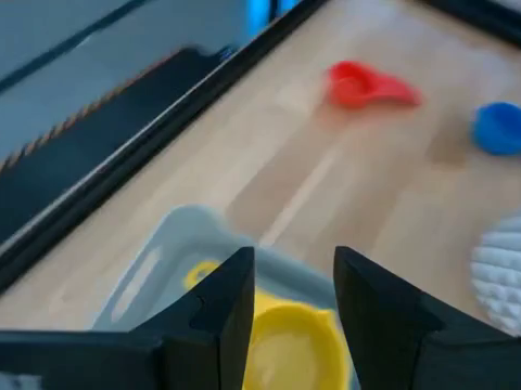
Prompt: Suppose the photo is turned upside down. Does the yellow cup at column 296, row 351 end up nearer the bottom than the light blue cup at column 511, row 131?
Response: no

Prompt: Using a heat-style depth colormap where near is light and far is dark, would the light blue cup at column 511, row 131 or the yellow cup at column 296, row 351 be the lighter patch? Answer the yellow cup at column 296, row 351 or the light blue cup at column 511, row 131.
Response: the yellow cup

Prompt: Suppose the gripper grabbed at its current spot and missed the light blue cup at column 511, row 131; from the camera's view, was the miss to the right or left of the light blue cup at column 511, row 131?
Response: left

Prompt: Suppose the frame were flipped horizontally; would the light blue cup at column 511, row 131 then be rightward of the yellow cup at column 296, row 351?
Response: no

